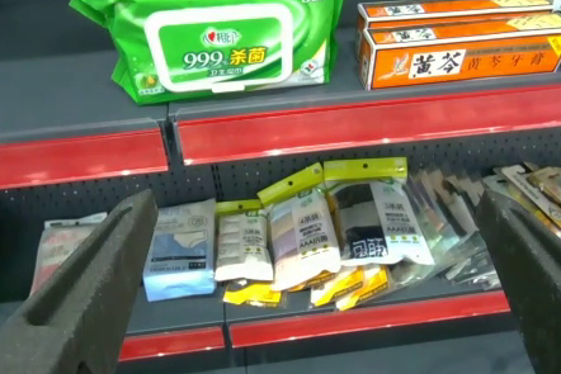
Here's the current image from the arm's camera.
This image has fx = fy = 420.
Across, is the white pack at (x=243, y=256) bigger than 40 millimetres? Yes
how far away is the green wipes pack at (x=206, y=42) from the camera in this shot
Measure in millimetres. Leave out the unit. 332
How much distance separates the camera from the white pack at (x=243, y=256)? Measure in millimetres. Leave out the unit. 708
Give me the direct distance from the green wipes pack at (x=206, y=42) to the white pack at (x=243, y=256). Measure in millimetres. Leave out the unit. 428
